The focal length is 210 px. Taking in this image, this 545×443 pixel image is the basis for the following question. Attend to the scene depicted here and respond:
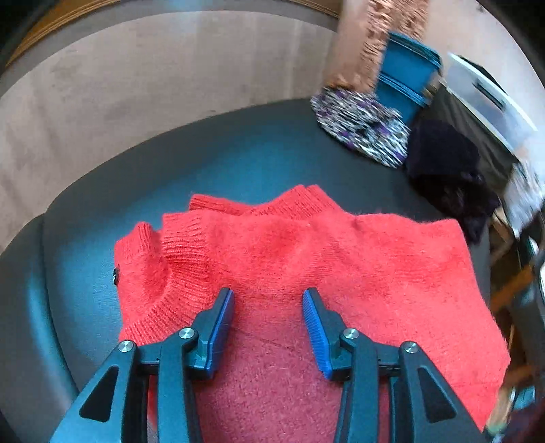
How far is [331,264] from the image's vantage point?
158mm

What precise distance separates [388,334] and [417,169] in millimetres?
284

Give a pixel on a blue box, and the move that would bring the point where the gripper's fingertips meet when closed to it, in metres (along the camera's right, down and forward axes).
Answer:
(405, 78), offset (0.507, -0.618, 0.367)

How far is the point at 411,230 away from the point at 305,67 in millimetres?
688

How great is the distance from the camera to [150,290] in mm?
135

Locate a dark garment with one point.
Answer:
(446,170)

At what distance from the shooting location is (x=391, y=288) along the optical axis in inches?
5.71

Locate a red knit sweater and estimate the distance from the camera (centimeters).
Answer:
(306, 258), 15.7 centimeters

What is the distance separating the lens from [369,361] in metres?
0.064

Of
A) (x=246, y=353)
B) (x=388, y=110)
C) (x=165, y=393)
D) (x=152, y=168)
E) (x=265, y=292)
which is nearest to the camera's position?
(x=165, y=393)

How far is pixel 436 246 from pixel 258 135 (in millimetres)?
294

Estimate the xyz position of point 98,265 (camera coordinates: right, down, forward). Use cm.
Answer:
(-17.7, 3.2, 16.1)

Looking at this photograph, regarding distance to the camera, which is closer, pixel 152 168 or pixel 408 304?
pixel 408 304

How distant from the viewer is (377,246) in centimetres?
16.8

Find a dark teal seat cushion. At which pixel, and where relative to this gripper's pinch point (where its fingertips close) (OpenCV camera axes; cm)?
[211, 159], offset (-7.9, -13.6, 13.4)

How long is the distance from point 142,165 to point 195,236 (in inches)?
7.50

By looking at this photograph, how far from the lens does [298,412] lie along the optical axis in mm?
84

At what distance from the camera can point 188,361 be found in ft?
0.230

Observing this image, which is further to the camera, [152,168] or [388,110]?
[388,110]

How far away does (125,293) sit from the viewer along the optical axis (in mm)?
130

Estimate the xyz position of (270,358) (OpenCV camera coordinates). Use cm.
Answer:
(0.0, 7.4, 11.0)

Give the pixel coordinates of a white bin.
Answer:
[487,99]
